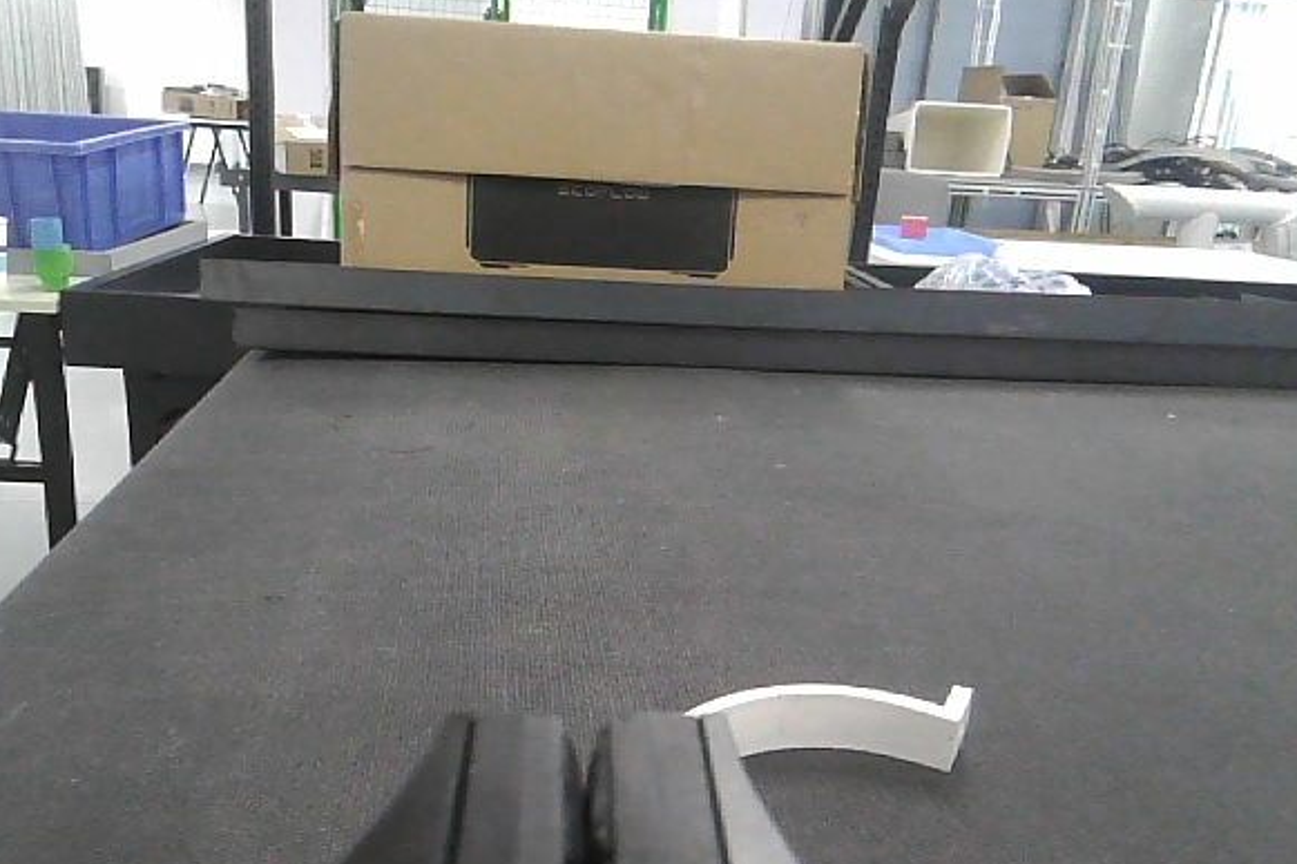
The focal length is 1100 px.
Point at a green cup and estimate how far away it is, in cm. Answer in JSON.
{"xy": [50, 260], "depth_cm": 137.1}
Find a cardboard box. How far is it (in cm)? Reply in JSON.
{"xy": [650, 155], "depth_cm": 96.7}
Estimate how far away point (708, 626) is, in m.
0.513
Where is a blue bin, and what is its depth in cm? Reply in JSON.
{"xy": [106, 175], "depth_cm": 153.1}
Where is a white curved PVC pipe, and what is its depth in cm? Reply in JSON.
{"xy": [804, 713], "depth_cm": 41.7}
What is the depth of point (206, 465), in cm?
69.6
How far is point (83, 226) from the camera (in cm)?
148.3
